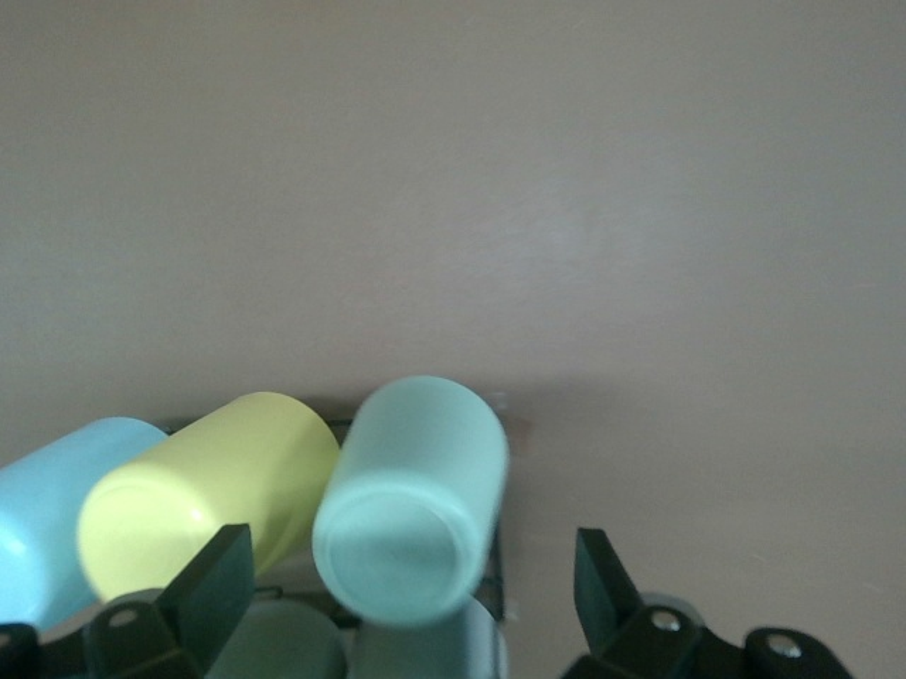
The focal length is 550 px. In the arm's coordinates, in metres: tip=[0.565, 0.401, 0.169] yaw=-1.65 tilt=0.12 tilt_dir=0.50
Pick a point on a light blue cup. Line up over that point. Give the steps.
Light blue cup: at (57, 495)
Going straight down, the gripper lands at: (425, 525)
Error right in the picture ≈ -0.139 m
Error up in the picture ≈ 0.003 m
Picture right, in the arm's axes = (cos(yaw), sin(yaw)) = (cos(-1.65), sin(-1.65)) = (-0.079, -0.997)
Picture up, in the arm's axes = (-sin(yaw), cos(yaw)) = (0.997, -0.079)
Move = error right · picture right + error up · picture up = -0.139 · (-0.079, -0.997) + 0.003 · (0.997, -0.079) = (0.014, 0.138) m
Target = tip + move = (0.565, 0.401) + (0.014, 0.138) = (0.579, 0.539) m
Distance to move = √(0.014² + 0.138²) = 0.139 m
Lined up to begin with (within 0.02 m)? 0.139 ≥ 0.02, so no
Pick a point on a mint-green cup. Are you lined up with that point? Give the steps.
Mint-green cup: at (412, 501)
Going straight down, the gripper lands at: (425, 525)
Error right in the picture ≈ -0.004 m
Error up in the picture ≈ 0.008 m
Picture right, in the arm's axes = (cos(yaw), sin(yaw)) = (cos(-1.65), sin(-1.65)) = (-0.079, -0.997)
Picture up, in the arm's axes = (-sin(yaw), cos(yaw)) = (0.997, -0.079)
Move = error right · picture right + error up · picture up = -0.004 · (-0.079, -0.997) + 0.008 · (0.997, -0.079) = (0.008, 0.003) m
Target = tip + move = (0.565, 0.401) + (0.008, 0.003) = (0.573, 0.404) m
Distance to move = √(0.008² + 0.003²) = 0.009 m
Lined up (within 0.02 m)? 0.009 < 0.02, so yes
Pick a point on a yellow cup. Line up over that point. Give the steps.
Yellow cup: at (205, 495)
Going straight down, the gripper lands at: (425, 525)
Error right in the picture ≈ -0.075 m
Error up in the picture ≈ 0.007 m
Picture right, in the arm's axes = (cos(yaw), sin(yaw)) = (cos(-1.65), sin(-1.65)) = (-0.079, -0.997)
Picture up, in the arm's axes = (-sin(yaw), cos(yaw)) = (0.997, -0.079)
Move = error right · picture right + error up · picture up = -0.075 · (-0.079, -0.997) + 0.007 · (0.997, -0.079) = (0.013, 0.074) m
Target = tip + move = (0.565, 0.401) + (0.013, 0.074) = (0.578, 0.475) m
Distance to move = √(0.013² + 0.074²) = 0.075 m
Lined up to begin with (within 0.02 m)? 0.075 ≥ 0.02, so no
